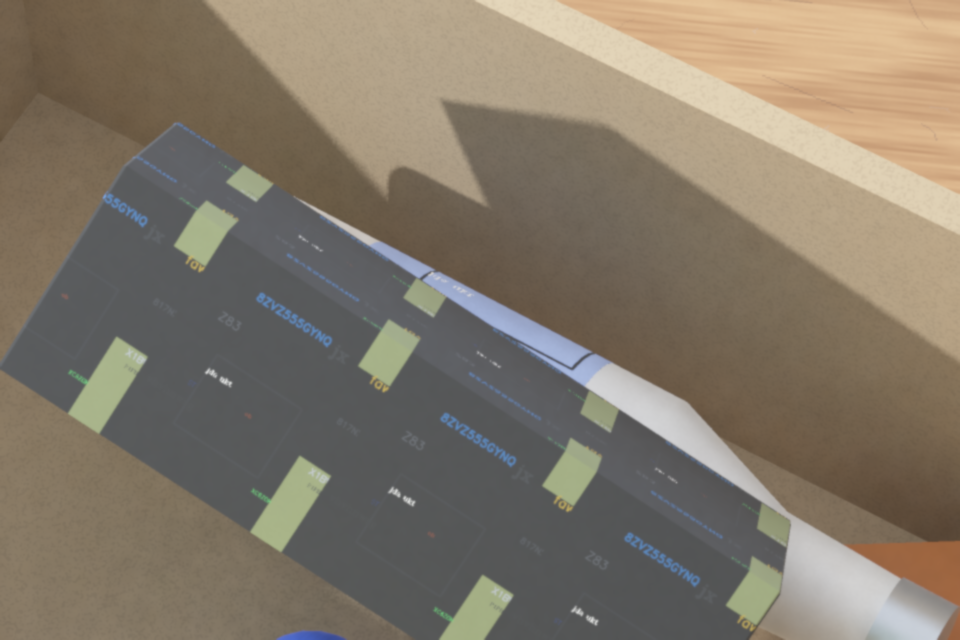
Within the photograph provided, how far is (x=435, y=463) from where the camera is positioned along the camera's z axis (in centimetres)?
102.0

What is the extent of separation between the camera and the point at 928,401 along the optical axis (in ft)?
3.68

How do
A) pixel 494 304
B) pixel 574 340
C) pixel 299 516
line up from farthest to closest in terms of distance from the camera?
pixel 574 340
pixel 494 304
pixel 299 516

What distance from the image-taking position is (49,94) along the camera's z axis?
1260mm

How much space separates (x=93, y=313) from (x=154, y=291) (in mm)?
17

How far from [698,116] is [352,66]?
123mm

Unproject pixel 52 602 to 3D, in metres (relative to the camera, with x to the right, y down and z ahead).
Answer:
(-0.124, 0.082, 1.175)

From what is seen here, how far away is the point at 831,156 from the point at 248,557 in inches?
9.17

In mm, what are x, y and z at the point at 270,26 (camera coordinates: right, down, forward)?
(-60, -84, 1150)

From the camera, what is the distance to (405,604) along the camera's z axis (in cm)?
102.8

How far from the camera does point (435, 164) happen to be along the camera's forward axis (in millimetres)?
1163

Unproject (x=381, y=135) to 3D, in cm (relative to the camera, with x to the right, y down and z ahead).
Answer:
(-2.8, -5.3, 116.7)

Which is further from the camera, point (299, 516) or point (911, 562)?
point (911, 562)

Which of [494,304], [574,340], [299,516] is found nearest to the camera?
[299,516]

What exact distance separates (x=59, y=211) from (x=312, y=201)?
8.1 centimetres

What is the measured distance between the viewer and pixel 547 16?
3.534 feet

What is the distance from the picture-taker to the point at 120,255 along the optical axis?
1018 millimetres

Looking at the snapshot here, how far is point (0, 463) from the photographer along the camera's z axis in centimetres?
119.8

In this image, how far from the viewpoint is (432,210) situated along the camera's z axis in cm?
118.6

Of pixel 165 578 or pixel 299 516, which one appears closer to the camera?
pixel 299 516

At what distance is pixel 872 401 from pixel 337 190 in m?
0.18

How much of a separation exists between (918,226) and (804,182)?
3.4 centimetres

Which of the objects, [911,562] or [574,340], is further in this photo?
[574,340]
